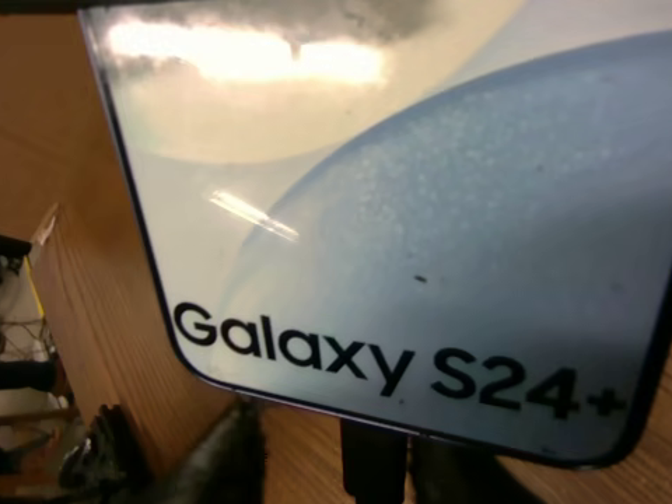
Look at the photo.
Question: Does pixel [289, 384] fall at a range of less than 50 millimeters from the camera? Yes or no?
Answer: No.

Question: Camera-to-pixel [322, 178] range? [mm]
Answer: Pixel [322, 178] is at a depth of 58 millimeters.

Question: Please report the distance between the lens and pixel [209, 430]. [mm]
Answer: The camera sees pixel [209, 430] at a depth of 396 millimeters.

